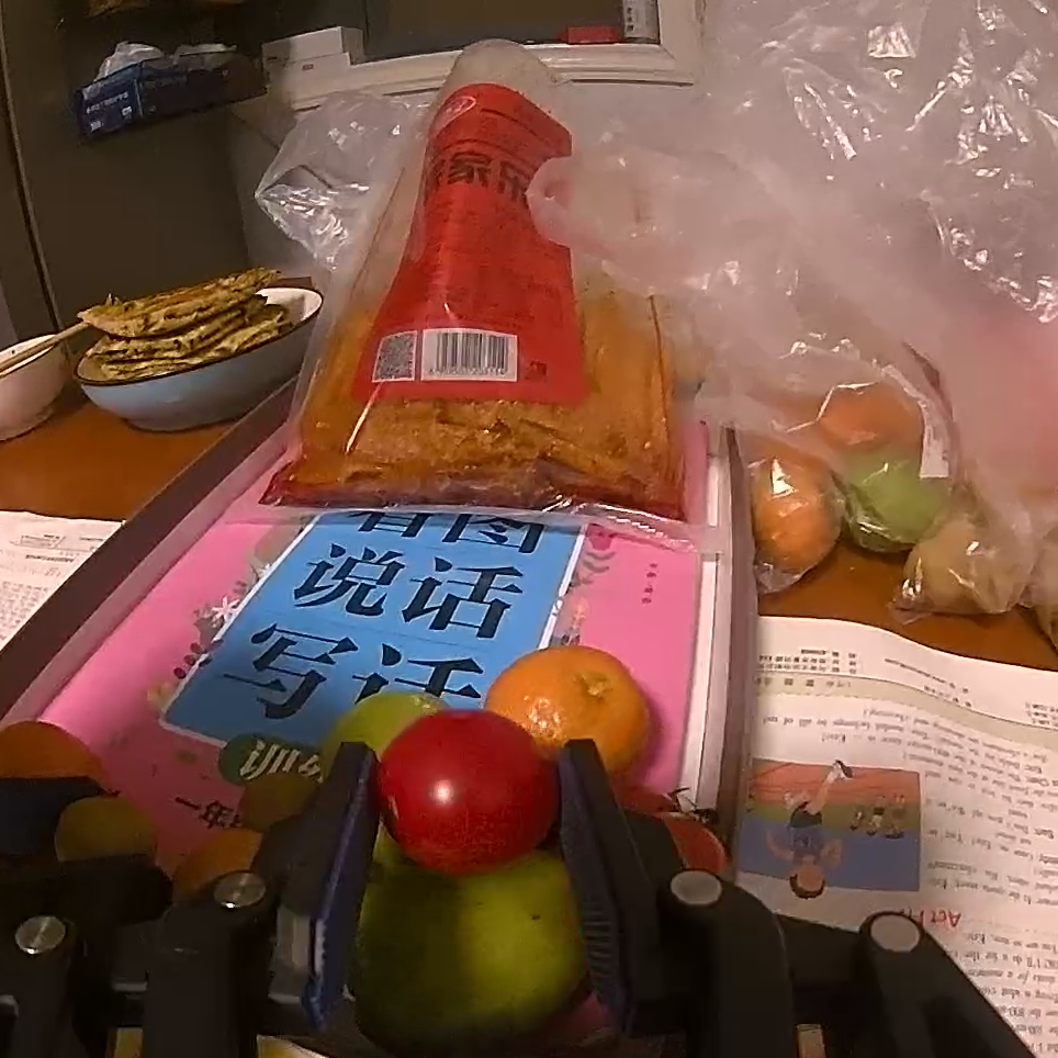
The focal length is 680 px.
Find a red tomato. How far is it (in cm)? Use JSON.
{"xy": [469, 792], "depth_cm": 10.6}
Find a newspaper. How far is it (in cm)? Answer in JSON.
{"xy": [1017, 808], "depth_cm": 15.4}
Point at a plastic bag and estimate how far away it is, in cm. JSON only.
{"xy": [475, 372], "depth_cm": 25.2}
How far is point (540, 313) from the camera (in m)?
0.261
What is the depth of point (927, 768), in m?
0.169
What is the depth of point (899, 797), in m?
0.164
